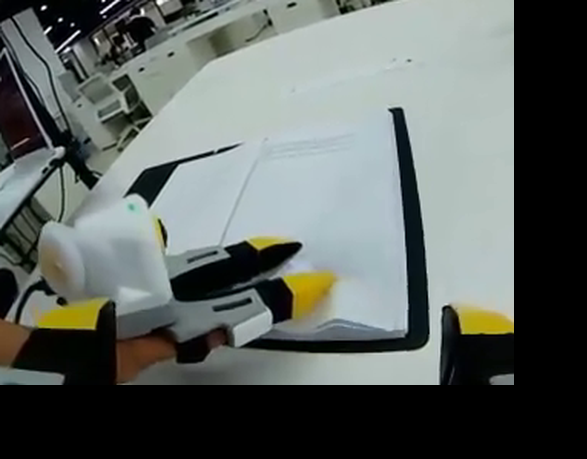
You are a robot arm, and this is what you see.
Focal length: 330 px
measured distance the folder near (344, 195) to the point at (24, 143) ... 70.0 centimeters
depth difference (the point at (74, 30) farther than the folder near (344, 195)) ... 460.4 centimeters
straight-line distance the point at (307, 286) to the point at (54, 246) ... 16.7 centimeters
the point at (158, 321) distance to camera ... 17.6 centimeters
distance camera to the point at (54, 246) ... 13.7 centimeters
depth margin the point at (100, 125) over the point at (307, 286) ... 303.0 centimeters
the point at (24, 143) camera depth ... 60.6 centimeters
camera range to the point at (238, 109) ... 64.7 centimeters
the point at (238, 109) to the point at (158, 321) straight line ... 53.2 centimeters
